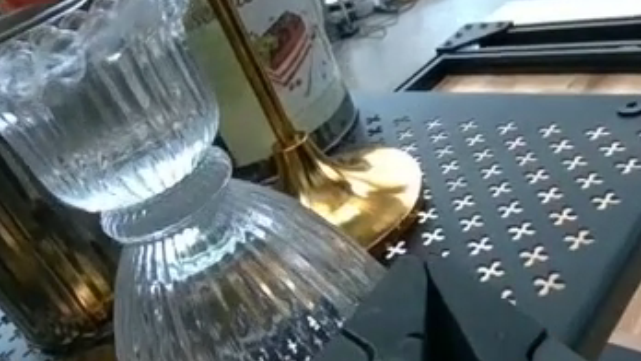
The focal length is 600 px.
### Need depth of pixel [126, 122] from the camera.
~12.5 centimeters.

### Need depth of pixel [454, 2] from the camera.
~289.4 centimeters.

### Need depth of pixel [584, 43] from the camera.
~47.9 centimeters.

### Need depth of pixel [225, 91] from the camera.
~22.6 centimeters.

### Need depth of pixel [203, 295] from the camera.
~13.3 centimeters.

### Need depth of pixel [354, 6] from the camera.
~320.7 centimeters.

